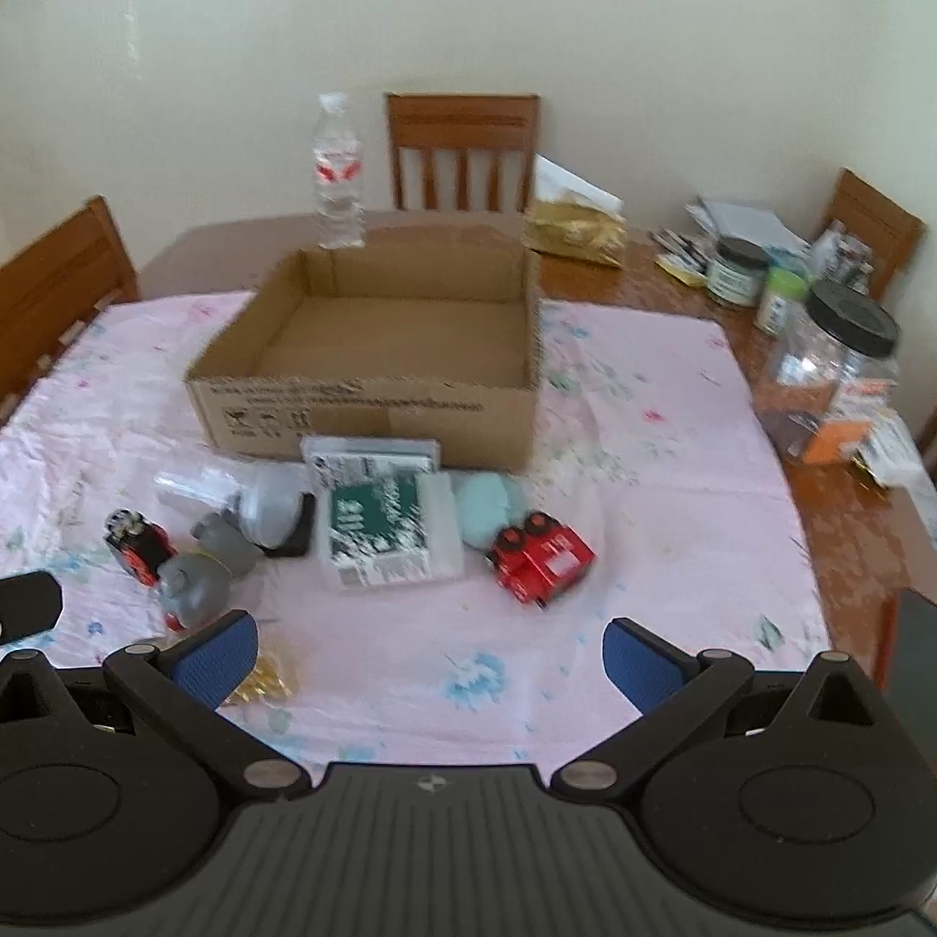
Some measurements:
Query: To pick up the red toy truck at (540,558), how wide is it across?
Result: around 5.3 centimeters
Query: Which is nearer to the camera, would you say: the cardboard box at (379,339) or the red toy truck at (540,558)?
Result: the red toy truck
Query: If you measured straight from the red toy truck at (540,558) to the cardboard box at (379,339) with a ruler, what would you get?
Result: around 28.4 centimeters
